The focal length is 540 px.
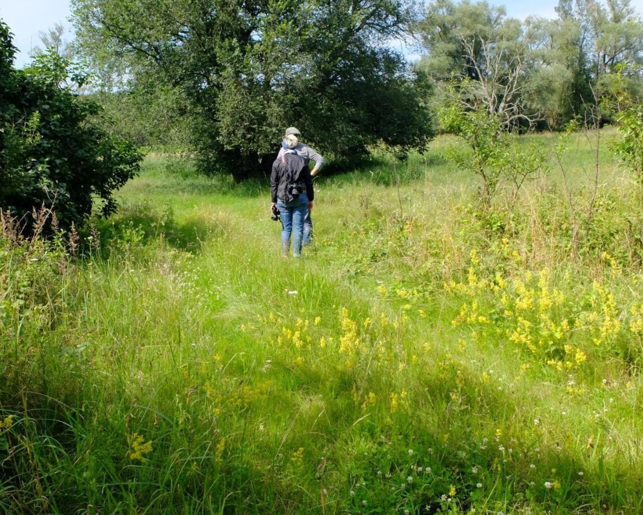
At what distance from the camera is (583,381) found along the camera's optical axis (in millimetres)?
3888

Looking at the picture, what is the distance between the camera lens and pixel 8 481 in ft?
7.78

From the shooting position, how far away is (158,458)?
266cm

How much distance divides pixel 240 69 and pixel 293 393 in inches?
520

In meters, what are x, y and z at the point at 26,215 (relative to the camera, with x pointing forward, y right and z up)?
(6.86, -3.75, 0.54)

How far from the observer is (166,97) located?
15790mm

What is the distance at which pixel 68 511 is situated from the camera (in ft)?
7.71

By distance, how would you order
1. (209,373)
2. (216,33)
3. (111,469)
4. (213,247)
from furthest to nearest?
1. (216,33)
2. (213,247)
3. (209,373)
4. (111,469)

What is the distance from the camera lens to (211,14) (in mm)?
15905

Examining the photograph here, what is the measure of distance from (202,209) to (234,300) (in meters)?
7.16

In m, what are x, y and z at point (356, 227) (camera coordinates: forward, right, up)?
(8.94, 0.58, 0.49)

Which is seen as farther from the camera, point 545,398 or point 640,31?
point 640,31

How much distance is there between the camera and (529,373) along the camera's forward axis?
4.13 metres

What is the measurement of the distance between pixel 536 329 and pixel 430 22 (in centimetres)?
1918

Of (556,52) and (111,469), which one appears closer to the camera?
(111,469)

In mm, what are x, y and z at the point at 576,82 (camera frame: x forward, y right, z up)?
(42228, 19878, 13600)

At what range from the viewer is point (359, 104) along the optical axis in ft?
61.5

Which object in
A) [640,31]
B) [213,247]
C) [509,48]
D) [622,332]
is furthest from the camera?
[509,48]

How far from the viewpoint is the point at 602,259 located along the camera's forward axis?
583 cm

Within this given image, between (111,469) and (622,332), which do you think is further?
(622,332)

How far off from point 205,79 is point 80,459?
15.5 metres

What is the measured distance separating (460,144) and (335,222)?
8.24 ft

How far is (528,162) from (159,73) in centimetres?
1233
